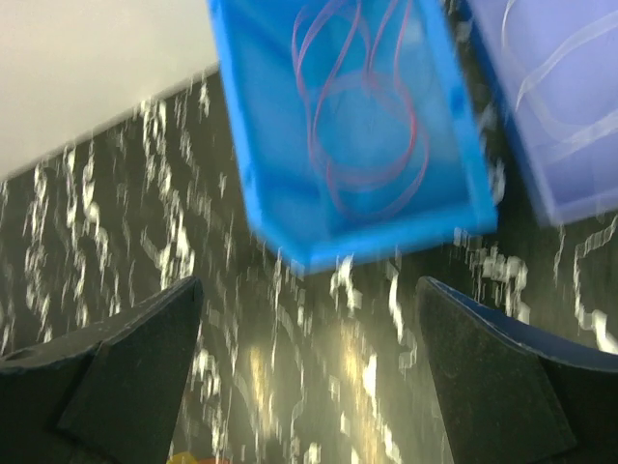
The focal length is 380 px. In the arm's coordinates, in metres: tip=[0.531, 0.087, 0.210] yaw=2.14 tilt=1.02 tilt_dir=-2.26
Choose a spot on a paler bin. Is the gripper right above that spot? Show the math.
Paler bin: pixel (571, 106)
Spot straight below the gripper: (412, 275)
Error right in the picture ~ 0.119 m
Error up in the picture ~ 0.122 m
Picture right, in the arm's axes = (cos(yaw), sin(yaw)) = (cos(2.14), sin(2.14)) = (-0.539, 0.842)
Picture up, in the arm's axes = (-sin(yaw), cos(yaw)) = (-0.842, -0.539)
Move = error right * picture right + error up * picture up = 0.119 * (-0.539, 0.842) + 0.122 * (-0.842, -0.539) = (-0.167, 0.034) m
Target = tip + move = (0.531, 0.087) + (-0.167, 0.034) = (0.364, 0.121) m
Length of the move = sqrt((-0.167)**2 + 0.034**2) = 0.170 m
Lined up (within 0.02 m)? 0.170 >= 0.02, so no
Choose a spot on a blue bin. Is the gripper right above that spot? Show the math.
Blue bin: pixel (386, 237)
Spot straight below the gripper: (412, 275)
Error right in the picture ~ -0.006 m
Error up in the picture ~ 0.028 m
Picture right, in the arm's axes = (cos(yaw), sin(yaw)) = (cos(2.14), sin(2.14)) = (-0.539, 0.842)
Picture up, in the arm's axes = (-sin(yaw), cos(yaw)) = (-0.842, -0.539)
Move = error right * picture right + error up * picture up = -0.006 * (-0.539, 0.842) + 0.028 * (-0.842, -0.539) = (-0.020, -0.020) m
Target = tip + move = (0.531, 0.087) + (-0.020, -0.020) = (0.511, 0.067) m
Length of the move = sqrt((-0.020)**2 + (-0.020)**2) = 0.028 m
Lined up (within 0.02 m)? 0.028 >= 0.02, so no
